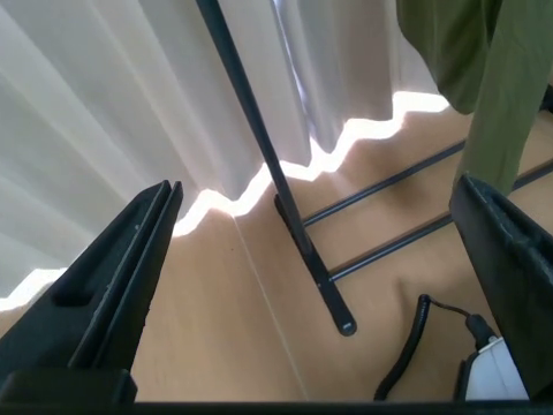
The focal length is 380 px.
**When you look at this picture and think about how far things are from the camera, which would you say is nearer, the spot at pixel [240, 180] or the spot at pixel [320, 383]?**
The spot at pixel [320, 383].

**I'd like the distance from the camera to the spot at pixel [213, 344].**
81.2 centimetres.

**Which has the lower depth value, the spot at pixel [105, 138] or the spot at pixel [307, 308]?**
The spot at pixel [105, 138].

**How far is the spot at pixel [431, 356] from where the picture was taken?**
69.0 centimetres.

**Along the viewing direction, how far away is the spot at pixel [176, 80]?**
64.7 centimetres.

**Distance between the spot at pixel [307, 308] and the spot at pixel [213, 344] please**
21.6 centimetres.

